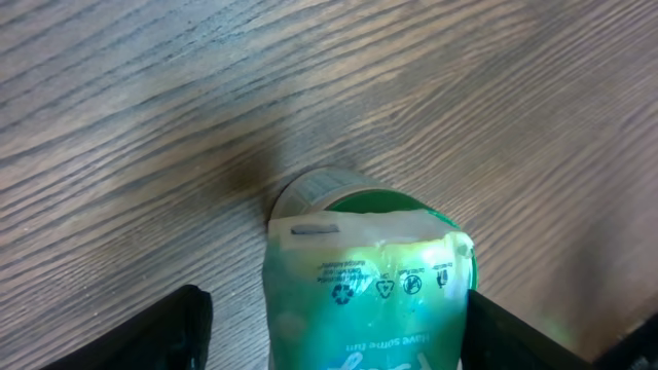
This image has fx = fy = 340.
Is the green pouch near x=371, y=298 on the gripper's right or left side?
Right
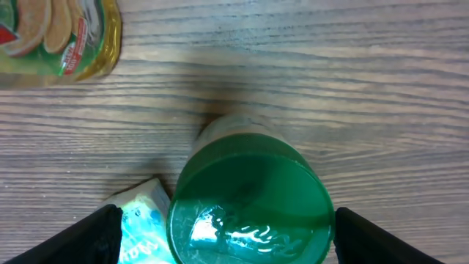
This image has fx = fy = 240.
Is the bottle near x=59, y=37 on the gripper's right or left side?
Left
